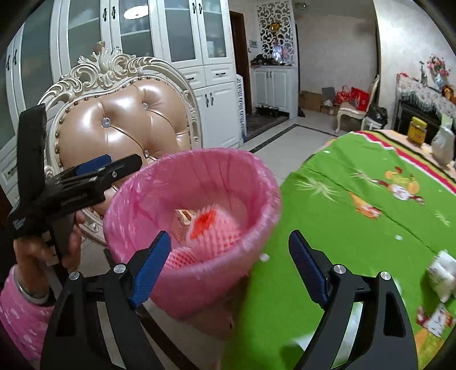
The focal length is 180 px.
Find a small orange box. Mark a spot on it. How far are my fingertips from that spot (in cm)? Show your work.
Where the fingertips would meet: pixel (231, 236), depth ≈ 12.9 cm
Small orange box: pixel (182, 217), depth ≈ 32.5 cm
Ahead = object depth - fingertip depth = 32.5 - 12.9 = 19.6 cm
Right of the fingertips ≈ -9.1 cm
Down from the fingertips ≈ 2.1 cm
Total distance = √(ahead² + right² + down²) = √(19.6² + (-9.1)² + 2.1²) = 21.7 cm
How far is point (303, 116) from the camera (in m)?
3.006
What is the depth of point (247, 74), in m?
2.779
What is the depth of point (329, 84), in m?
2.816
